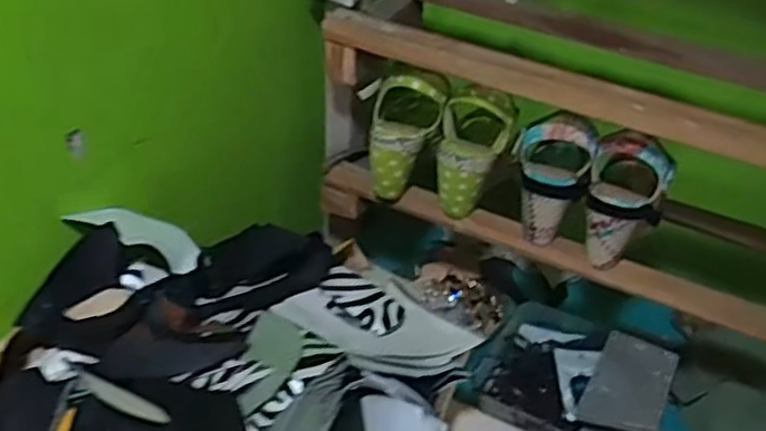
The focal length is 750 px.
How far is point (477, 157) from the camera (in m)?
0.80
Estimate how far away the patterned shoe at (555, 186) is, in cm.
81.8
